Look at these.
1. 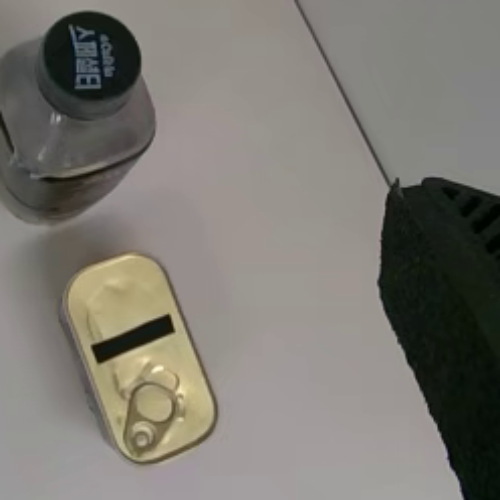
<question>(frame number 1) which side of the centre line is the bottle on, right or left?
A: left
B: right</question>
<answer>A</answer>
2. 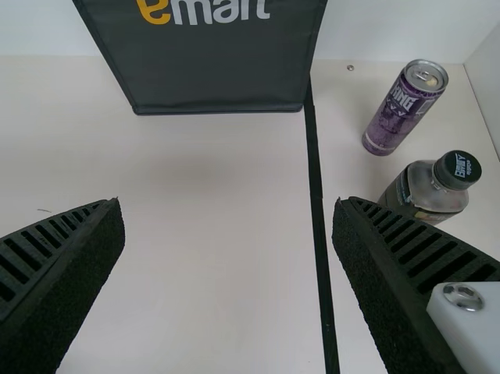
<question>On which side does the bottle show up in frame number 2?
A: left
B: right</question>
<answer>B</answer>
